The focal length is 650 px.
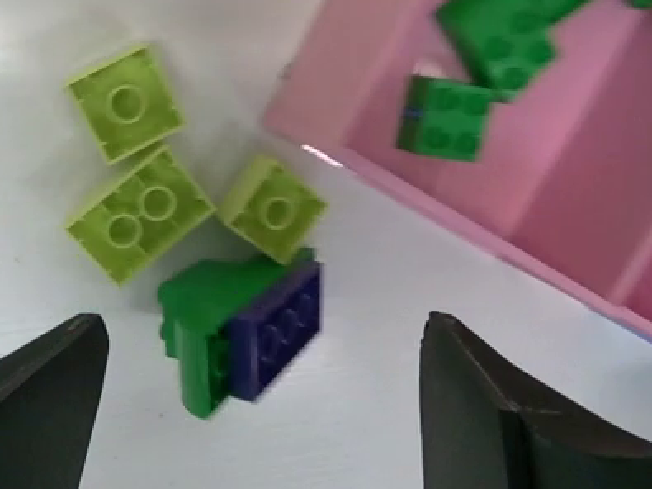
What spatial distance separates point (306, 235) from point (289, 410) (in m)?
0.098

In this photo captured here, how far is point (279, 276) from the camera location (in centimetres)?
25.6

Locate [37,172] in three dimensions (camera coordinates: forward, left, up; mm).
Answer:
(234, 108, 27)

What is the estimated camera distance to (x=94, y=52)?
23.2cm

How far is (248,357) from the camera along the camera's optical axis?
221mm

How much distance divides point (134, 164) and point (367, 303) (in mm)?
130

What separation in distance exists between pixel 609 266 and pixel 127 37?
0.216 metres

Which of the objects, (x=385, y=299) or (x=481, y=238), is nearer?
(x=481, y=238)

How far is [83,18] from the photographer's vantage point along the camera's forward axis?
0.745ft

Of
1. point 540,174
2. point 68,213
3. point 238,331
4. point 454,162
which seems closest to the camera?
point 238,331

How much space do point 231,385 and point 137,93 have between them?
10.8cm

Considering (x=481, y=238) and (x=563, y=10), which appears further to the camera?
(x=563, y=10)

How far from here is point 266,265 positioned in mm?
268

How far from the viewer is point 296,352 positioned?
0.842ft

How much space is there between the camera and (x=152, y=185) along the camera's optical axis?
23.6cm

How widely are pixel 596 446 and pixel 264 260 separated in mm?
210

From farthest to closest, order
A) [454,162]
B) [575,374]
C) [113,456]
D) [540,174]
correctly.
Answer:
[575,374] > [540,174] > [454,162] > [113,456]

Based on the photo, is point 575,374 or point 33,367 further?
point 575,374

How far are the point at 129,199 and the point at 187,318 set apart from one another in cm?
5.3

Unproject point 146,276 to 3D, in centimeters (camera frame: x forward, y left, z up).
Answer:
(26.4, 7.5, -1.3)

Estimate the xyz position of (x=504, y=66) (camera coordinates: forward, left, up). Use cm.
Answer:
(28.3, -7.5, 7.5)

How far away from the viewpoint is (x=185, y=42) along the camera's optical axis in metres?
0.245

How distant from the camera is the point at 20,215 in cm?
23.6
